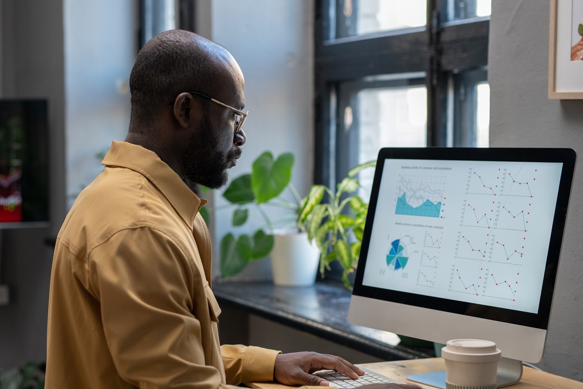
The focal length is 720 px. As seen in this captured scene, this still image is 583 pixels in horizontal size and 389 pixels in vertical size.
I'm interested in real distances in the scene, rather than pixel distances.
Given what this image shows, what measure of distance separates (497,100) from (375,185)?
1.19ft

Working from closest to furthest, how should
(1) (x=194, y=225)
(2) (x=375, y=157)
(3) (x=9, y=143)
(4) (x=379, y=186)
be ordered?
(1) (x=194, y=225) < (4) (x=379, y=186) < (2) (x=375, y=157) < (3) (x=9, y=143)

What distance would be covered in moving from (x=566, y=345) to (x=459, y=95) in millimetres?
944

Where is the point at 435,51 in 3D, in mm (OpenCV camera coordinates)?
(440, -436, 2202)

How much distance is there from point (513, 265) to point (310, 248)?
4.59 ft

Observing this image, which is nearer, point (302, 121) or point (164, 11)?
point (302, 121)

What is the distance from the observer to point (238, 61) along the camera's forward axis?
2.76 metres

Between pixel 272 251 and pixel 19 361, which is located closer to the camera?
pixel 272 251

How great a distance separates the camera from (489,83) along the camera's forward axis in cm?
163

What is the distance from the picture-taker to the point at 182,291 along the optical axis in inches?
38.1

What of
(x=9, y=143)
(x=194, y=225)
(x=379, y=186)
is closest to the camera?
(x=194, y=225)

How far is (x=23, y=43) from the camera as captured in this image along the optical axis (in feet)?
13.0

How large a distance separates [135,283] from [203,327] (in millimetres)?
148

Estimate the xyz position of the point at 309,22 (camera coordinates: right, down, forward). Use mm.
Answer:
(69, -669, 2814)

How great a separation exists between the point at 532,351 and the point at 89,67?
2.83 meters

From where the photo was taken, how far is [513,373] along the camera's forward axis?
1.26 meters

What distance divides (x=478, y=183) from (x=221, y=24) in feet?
5.49

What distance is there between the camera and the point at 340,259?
2.17 meters

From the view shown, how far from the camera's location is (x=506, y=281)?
1233mm

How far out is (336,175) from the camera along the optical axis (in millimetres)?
2754

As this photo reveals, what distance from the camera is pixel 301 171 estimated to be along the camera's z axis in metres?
2.83

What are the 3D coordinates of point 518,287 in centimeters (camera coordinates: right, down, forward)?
(38, 16, 122)

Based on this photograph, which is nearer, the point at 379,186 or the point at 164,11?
the point at 379,186
